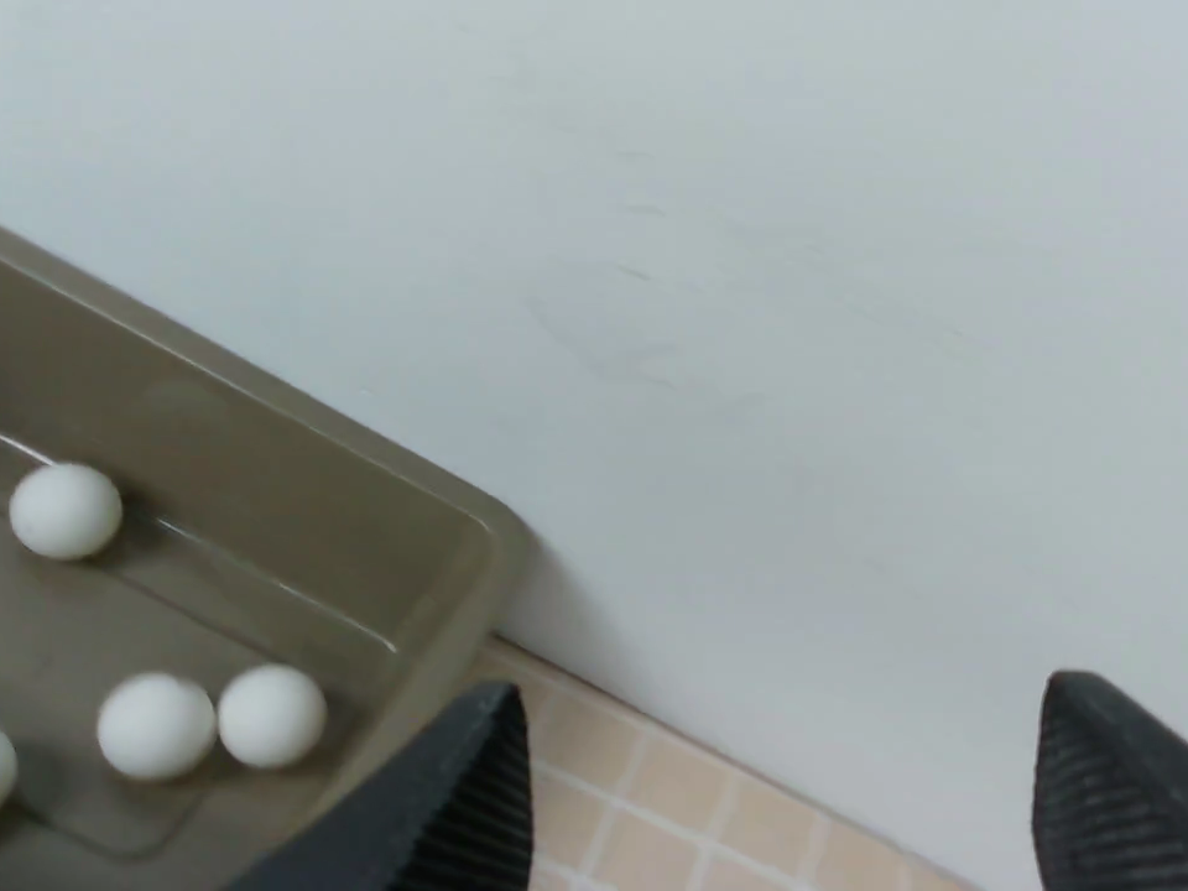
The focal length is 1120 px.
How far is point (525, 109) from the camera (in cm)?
33.7
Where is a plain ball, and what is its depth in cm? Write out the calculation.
Location: (67, 499)
Edges: (65, 464), (65, 559)
Apparent size = 559 - 464 = 95 px
True size ≈ 3.9 cm
Depth = focal length × true size / apparent size = 1120 × 3.9 / 95 = 46.0 cm
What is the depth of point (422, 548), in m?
0.477
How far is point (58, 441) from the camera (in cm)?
49.6
